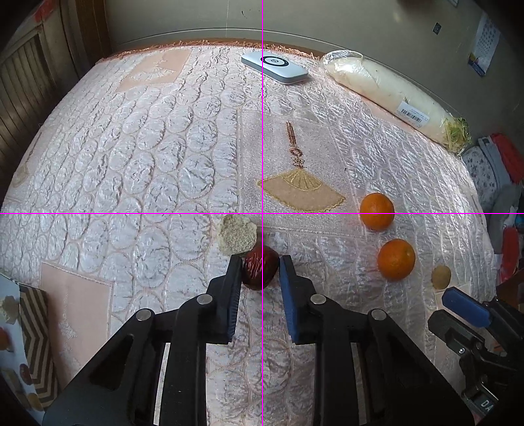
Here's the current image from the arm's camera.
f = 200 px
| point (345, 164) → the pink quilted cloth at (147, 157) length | 19.2 cm |
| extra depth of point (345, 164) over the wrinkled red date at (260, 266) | 7.2 cm |
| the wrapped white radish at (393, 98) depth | 22.1 cm |
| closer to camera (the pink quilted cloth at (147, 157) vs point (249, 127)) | The pink quilted cloth at (147, 157) |
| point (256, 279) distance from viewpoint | 11.5 cm |
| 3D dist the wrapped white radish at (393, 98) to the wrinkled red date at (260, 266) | 31.1 cm |
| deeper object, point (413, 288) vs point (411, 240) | Point (411, 240) |
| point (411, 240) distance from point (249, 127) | 20.4 cm |
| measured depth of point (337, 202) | 16.7 cm |
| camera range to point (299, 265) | 14.0 cm |
